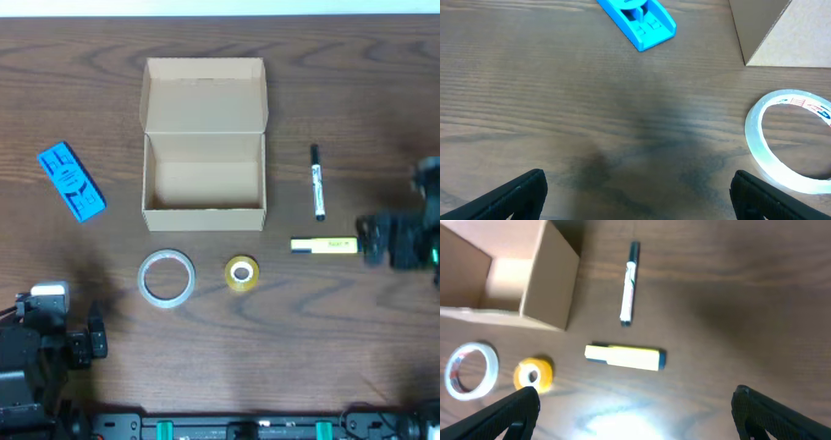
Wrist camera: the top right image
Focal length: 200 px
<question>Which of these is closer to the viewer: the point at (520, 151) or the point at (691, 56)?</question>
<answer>the point at (520, 151)</answer>
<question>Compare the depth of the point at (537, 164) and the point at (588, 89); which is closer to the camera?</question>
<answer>the point at (537, 164)</answer>
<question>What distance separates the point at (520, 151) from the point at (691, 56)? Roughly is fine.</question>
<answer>about 203 mm</answer>
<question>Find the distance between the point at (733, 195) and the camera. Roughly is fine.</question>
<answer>about 92 mm</answer>
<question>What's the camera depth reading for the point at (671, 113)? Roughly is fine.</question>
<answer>about 195 mm</answer>
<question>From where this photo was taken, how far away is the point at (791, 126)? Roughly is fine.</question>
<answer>about 186 mm</answer>
